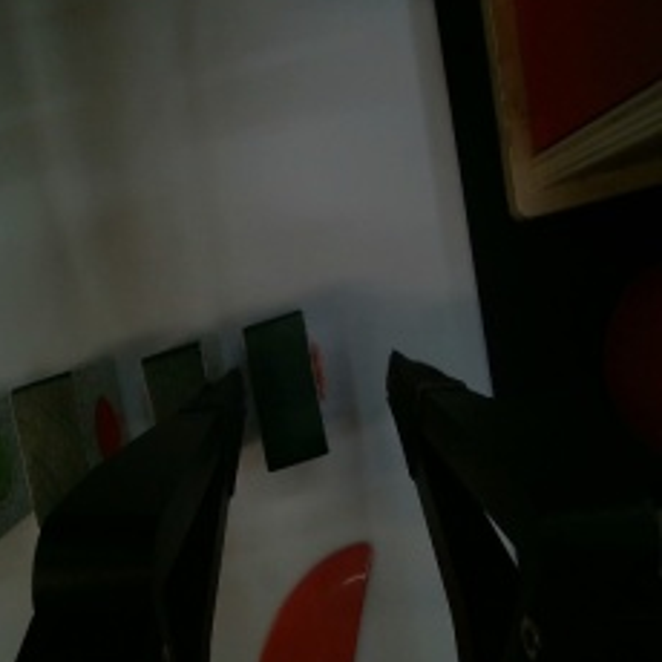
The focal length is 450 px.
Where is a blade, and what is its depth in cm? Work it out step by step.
Location: (315, 626)
Opposite edges: (278, 615), (358, 628)
Apparent span = sqrt((358 - 278)**2 + (628 - 615)**2) = 81 px
True span ~ 3.3 cm
Distance from the camera = focal length * true span / apparent span = 450 * 3.3 / 81 = 18.3 cm
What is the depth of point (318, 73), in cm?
17.8
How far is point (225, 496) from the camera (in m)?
0.122
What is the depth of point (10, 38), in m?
0.175
